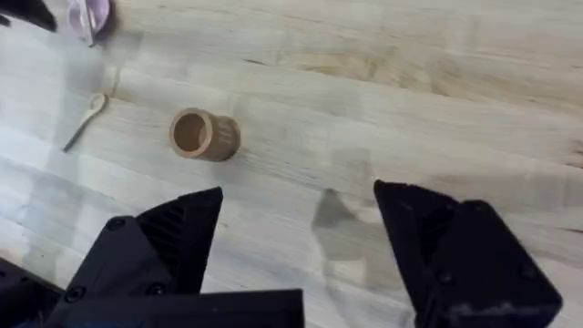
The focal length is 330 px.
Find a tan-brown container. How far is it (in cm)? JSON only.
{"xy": [209, 137], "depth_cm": 36.9}
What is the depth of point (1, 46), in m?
0.57
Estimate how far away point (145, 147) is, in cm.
46.5
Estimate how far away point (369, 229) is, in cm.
36.7
